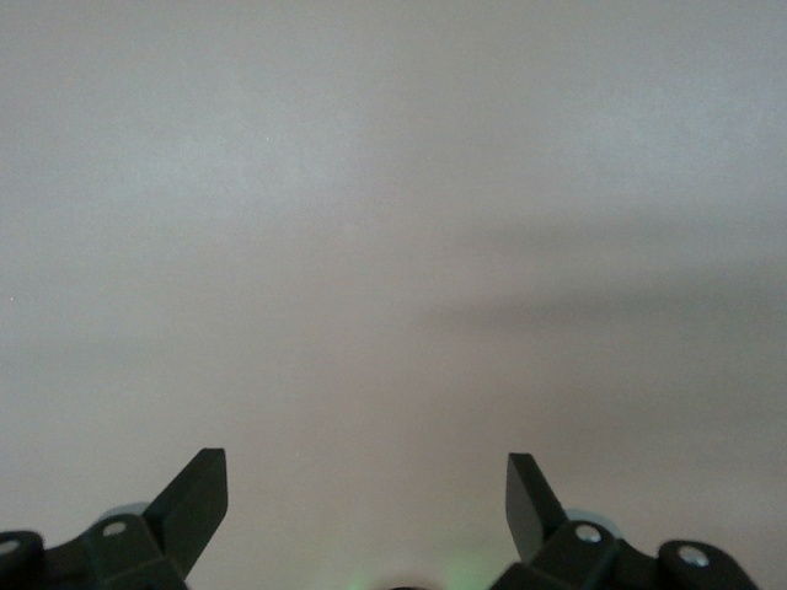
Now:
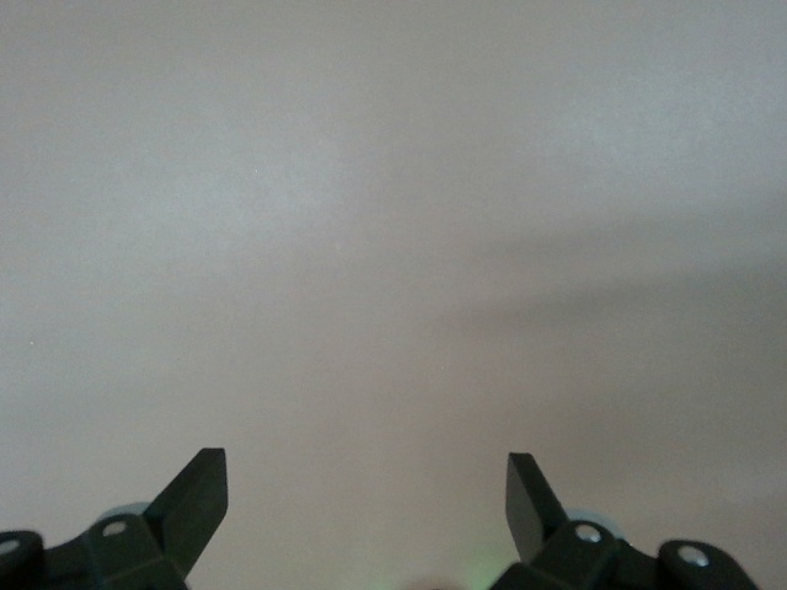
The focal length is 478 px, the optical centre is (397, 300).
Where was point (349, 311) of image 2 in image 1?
[353, 296]
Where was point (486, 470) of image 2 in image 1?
[476, 470]
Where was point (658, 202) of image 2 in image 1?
[685, 214]
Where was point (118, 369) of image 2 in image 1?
[104, 334]
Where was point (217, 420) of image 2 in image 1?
[204, 396]
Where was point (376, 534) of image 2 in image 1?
[358, 524]
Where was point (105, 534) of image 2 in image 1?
on the gripper
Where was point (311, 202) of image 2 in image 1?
[323, 177]
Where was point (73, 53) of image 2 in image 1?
out of view
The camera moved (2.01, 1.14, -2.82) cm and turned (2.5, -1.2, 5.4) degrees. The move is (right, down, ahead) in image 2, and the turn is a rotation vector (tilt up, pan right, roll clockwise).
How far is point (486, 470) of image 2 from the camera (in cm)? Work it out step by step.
Match in image 1: (476, 470)
Lens distortion: small
Corrected for the turn = (476, 470) rotated by (-2.5, 1.2, -5.4) degrees = (505, 486)
Disparity in x = 505 − 486 = 19 px
Pixels from centre = 505 − 397 = 108 px
Depth = (focal length × move right − pixels from centre × move ahead) ÷ disparity = (478 × 2.01 − 108 × (-2.82)) ÷ 19 = (960.78 − (-304.56)) ÷ 19 = 1265.34 ÷ 19 = 66.6 cm
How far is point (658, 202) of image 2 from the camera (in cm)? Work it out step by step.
Match in image 1: (685, 214)
Lens distortion: small
Corrected for the turn = (685, 214) rotated by (-2.5, 1.2, -5.4) degrees = (688, 207)
Disparity in x = 688 − 658 = 30 px
Pixels from centre = 688 − 397 = 291 px
Depth = (focal length × move right − pixels from centre × move ahead) ÷ disparity = (478 × 2.01 − 291 × (-2.82)) ÷ 30 = (960.78 − (-820.62)) ÷ 30 = 1781.4 ÷ 30 = 59.4 cm
